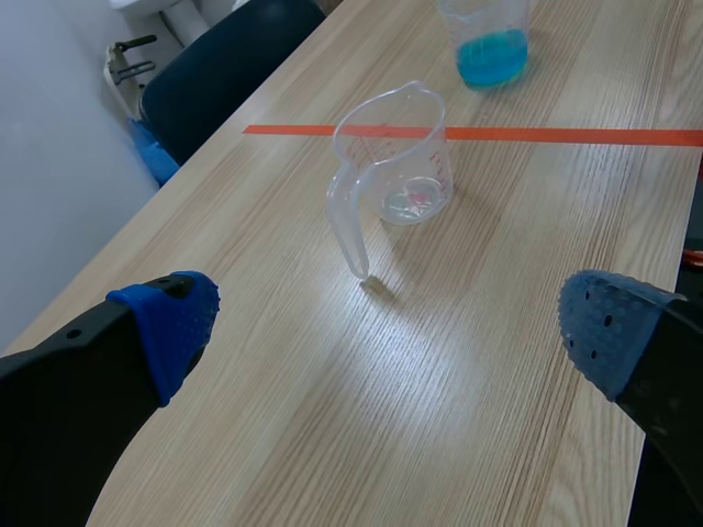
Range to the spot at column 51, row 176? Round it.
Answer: About 1.19 m.
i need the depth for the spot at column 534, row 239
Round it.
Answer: Estimated at 0.33 m.
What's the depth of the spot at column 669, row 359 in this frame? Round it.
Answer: About 0.08 m from the camera.
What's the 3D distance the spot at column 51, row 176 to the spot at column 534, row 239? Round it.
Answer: Best guess: 1.33 m.
